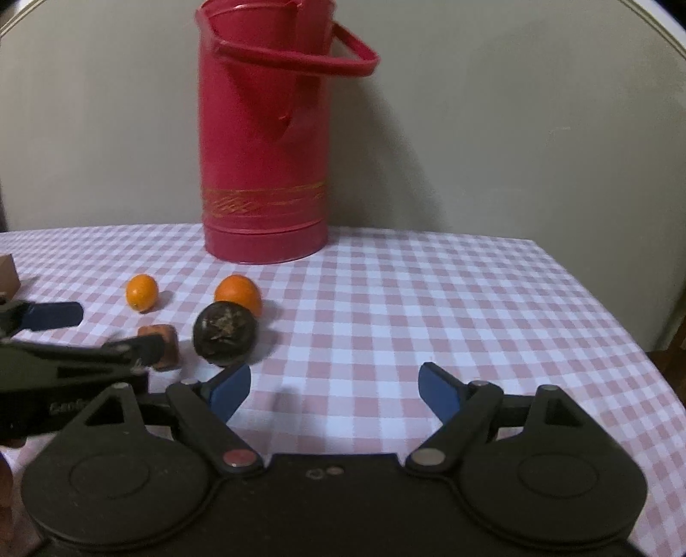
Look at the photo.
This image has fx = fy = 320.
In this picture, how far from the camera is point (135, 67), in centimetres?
Approximately 33.2 cm.
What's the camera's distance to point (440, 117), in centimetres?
Approximately 37.5 cm.
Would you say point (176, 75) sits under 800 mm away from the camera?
yep
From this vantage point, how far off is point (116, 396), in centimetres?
Somewhere near 7.2 cm.
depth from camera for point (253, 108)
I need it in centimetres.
Around 24.8 cm.
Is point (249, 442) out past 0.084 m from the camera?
yep
